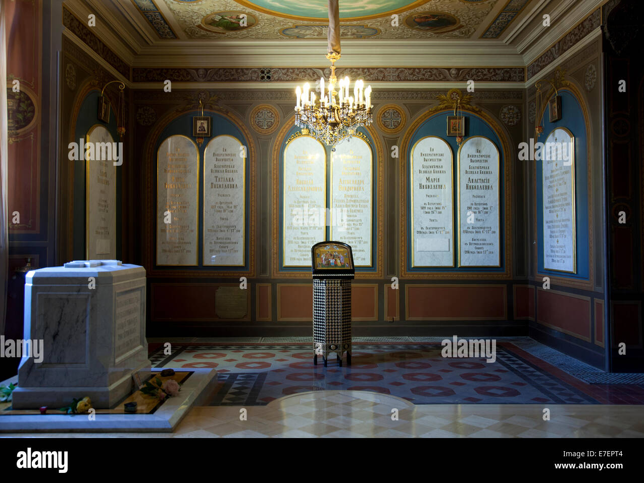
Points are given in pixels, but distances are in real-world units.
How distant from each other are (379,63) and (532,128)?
242 cm

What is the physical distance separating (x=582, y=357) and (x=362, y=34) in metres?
5.01

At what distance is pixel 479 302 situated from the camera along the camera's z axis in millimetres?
7300

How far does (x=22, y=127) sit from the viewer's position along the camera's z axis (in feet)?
16.1

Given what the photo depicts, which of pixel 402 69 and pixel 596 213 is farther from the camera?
pixel 402 69

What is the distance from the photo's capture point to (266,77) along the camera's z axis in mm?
7356

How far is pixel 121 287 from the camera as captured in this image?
151 inches

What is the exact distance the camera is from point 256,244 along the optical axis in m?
7.32

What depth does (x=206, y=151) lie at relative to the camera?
7.33 meters

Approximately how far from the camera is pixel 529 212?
7.25 m

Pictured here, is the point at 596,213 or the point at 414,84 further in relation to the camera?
the point at 414,84

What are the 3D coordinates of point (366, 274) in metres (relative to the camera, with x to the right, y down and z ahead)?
(0.66, 0.48, 7.34)

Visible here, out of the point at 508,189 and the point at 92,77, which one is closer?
the point at 92,77

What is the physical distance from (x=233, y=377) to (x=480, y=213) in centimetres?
431

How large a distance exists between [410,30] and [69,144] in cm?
458

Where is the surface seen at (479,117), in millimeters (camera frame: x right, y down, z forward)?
(2330, -1826, 7366)

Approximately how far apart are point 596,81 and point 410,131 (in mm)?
2538

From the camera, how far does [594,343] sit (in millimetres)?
5530

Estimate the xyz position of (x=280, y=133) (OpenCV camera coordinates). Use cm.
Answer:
(-61, -160, 734)

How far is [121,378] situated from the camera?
380 cm

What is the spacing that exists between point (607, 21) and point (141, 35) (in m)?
5.69
